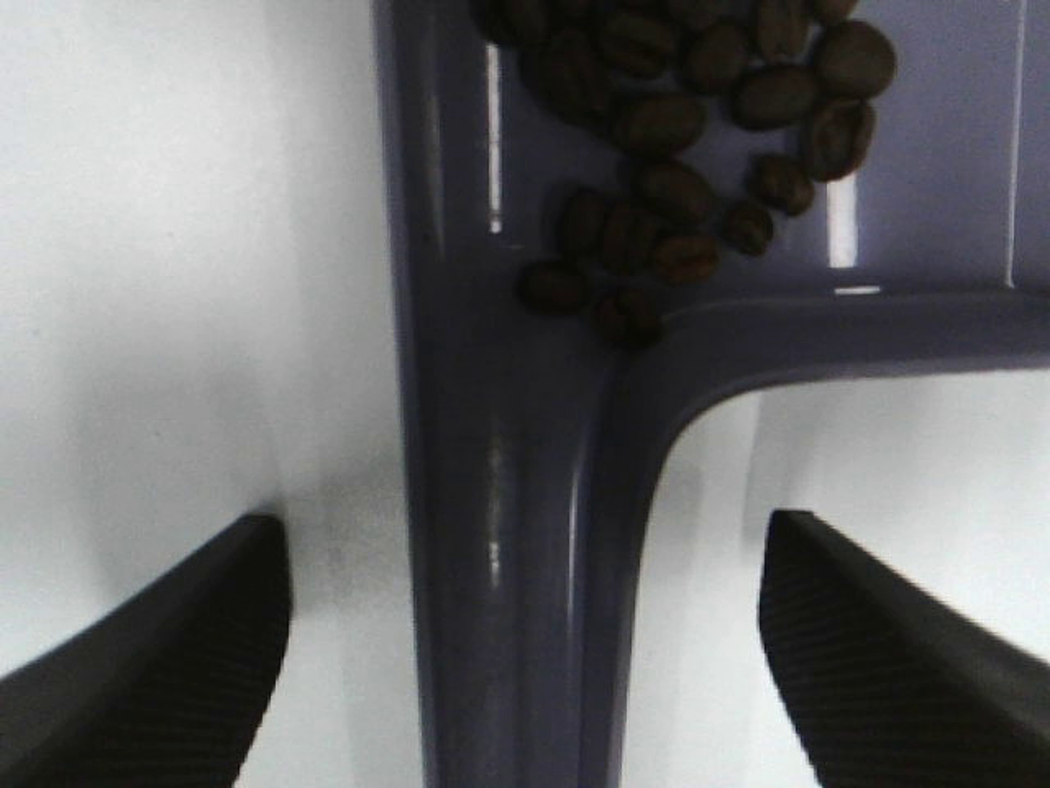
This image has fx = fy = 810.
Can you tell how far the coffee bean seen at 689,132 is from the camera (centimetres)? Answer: The depth is 11.8 centimetres.
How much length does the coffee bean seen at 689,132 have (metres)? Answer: It's 0.014 metres long.
